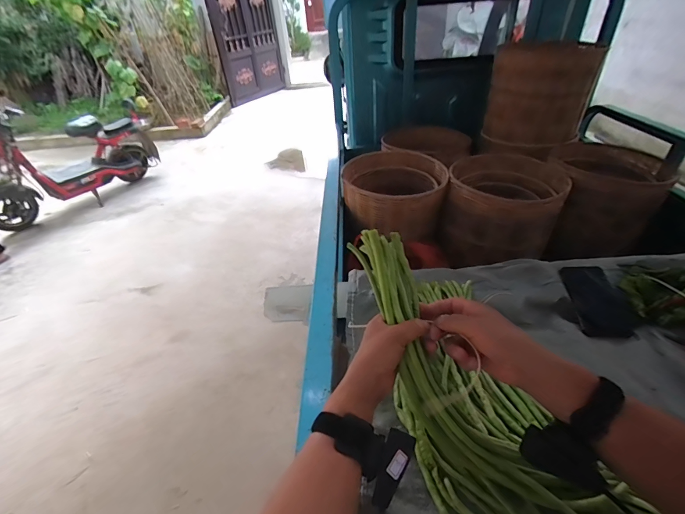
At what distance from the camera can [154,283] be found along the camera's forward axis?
7.346ft

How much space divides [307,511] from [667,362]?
643 mm

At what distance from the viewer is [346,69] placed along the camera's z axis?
1.459 m

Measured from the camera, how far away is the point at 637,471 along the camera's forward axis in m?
0.307

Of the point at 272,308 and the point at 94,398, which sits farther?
the point at 94,398

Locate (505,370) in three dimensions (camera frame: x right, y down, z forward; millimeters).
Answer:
(172, 120, 358)

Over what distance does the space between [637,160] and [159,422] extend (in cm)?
228.8

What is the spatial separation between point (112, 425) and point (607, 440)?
1726 mm

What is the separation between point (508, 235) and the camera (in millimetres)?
1005

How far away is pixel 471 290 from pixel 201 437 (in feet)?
4.605

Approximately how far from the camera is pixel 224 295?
7.049 feet

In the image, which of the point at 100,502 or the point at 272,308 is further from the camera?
the point at 100,502

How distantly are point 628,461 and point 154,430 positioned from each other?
1.643 meters

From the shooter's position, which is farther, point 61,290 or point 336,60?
point 61,290

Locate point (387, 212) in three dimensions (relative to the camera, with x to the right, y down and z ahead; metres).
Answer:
(0.134, -0.131, 1.010)

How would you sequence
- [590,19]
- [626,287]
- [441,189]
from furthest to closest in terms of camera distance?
[590,19] > [441,189] > [626,287]

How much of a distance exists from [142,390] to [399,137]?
1.614 m

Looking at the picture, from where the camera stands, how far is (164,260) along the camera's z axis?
2.394 m

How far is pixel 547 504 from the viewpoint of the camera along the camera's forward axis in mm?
387

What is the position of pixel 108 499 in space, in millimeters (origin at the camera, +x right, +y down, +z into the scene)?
(-873, 902, 1262)

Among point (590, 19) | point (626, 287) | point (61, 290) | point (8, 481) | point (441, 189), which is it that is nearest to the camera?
point (626, 287)

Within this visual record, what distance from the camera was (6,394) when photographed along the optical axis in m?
1.603

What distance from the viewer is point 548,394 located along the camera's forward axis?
1.104ft
